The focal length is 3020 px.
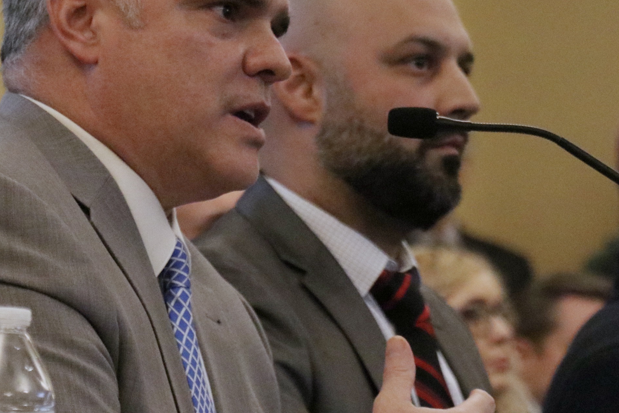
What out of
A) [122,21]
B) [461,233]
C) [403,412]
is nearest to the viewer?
[403,412]

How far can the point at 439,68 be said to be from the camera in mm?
5131

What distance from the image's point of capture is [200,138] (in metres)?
3.40

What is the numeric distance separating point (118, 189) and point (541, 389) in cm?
579

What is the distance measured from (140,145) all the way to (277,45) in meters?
0.25

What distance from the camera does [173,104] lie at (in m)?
3.38

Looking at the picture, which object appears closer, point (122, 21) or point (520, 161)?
point (122, 21)

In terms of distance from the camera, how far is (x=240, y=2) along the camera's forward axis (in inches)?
137

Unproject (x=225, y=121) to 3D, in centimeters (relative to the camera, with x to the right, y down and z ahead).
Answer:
(-10, -10, 346)

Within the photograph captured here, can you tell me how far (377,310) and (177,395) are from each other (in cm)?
180

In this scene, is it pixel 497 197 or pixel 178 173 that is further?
pixel 497 197

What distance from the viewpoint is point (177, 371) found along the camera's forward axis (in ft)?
10.2

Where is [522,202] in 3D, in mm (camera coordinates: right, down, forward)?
(925, -19, 13086)

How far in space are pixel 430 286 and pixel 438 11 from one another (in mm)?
1037

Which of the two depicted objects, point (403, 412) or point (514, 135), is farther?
point (514, 135)

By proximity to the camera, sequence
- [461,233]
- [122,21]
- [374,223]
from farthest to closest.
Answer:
[461,233]
[374,223]
[122,21]

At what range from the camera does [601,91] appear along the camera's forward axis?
12808 millimetres

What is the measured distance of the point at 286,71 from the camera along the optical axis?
3.55m

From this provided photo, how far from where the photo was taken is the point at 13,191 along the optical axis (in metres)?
2.82

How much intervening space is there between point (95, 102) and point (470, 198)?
9703 mm

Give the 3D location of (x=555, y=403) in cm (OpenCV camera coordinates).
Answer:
(41, 33, 509)

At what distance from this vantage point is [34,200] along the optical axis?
9.31ft

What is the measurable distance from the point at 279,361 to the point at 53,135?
3.66ft
